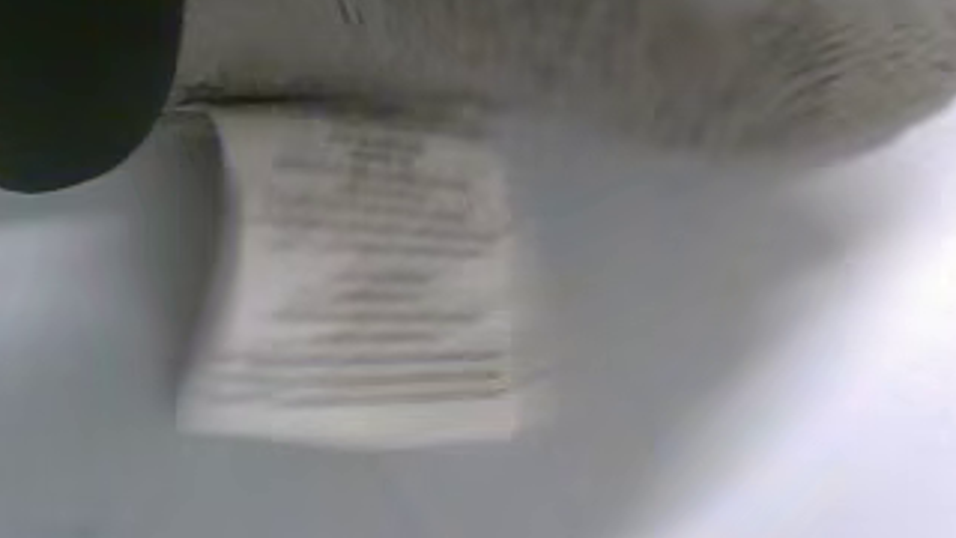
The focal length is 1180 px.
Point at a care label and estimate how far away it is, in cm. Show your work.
Position in the image: (351, 276)
Edges: (224, 267), (518, 293)
Apparent size = √((518 - 224)² + (293 - 267)²) = 295 px
Real size ≈ 4.2 cm
Depth = focal length · real size / apparent size = 1180 · 4.2 / 295 = 16.8 cm
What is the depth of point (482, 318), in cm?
16.4
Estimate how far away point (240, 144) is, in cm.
15.5
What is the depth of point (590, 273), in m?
0.180
